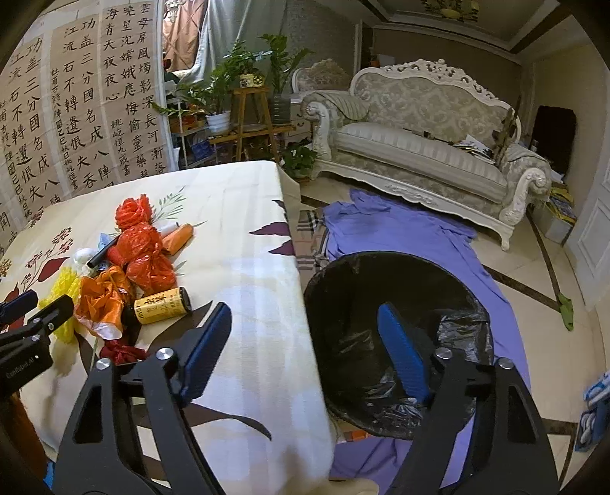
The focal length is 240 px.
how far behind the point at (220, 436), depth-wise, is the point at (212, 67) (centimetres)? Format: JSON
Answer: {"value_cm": 99.4}
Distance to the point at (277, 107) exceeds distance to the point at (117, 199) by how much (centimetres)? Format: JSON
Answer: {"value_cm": 93.4}
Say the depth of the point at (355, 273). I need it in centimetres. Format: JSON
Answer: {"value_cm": 34.9}
